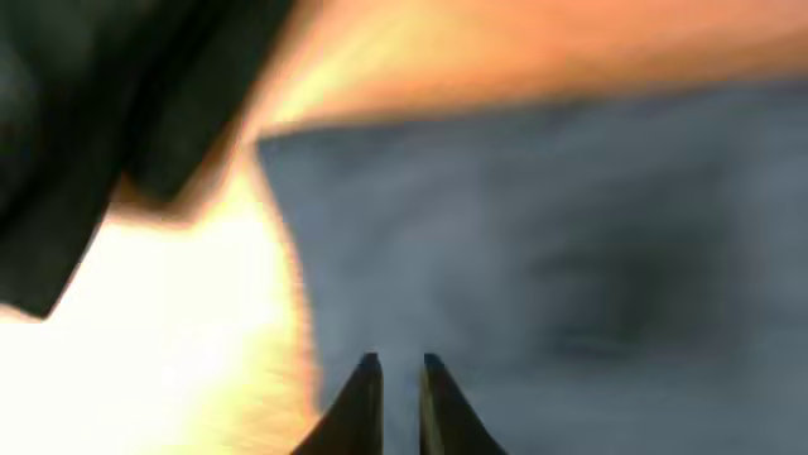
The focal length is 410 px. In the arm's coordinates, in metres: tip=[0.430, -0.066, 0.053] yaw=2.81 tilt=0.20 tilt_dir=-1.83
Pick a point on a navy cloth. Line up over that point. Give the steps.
Navy cloth: at (568, 254)
Spot straight below the gripper: (405, 271)
Offset right in the picture ≈ 0.063 m
Offset up in the picture ≈ 0.007 m
Picture right, in the arm's axes = (cos(yaw), sin(yaw)) = (cos(2.81), sin(2.81)) = (-0.946, 0.326)
Picture up, in the arm's axes = (-sin(yaw), cos(yaw)) = (-0.326, -0.946)
Move = offset right × picture right + offset up × picture up = 0.063 × (-0.946, 0.326) + 0.007 × (-0.326, -0.946) = (-0.062, 0.014) m
Goal = tip + move = (0.430, -0.066) + (-0.062, 0.014) = (0.368, -0.052) m
Length of the move = √((-0.062)² + 0.014²) = 0.064 m
Already lined up (within 0.02 m)? 0.064 ≥ 0.02, so no
